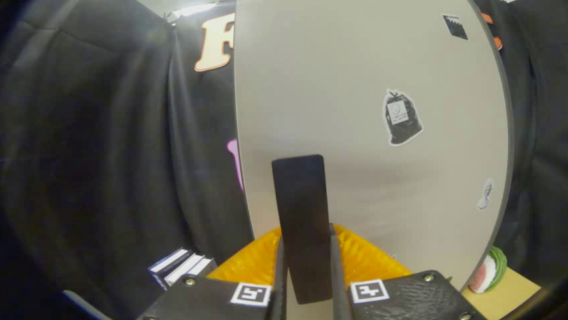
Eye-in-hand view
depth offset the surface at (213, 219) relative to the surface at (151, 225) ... 130 mm
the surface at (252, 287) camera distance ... 75 mm
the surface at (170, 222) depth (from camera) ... 748 mm
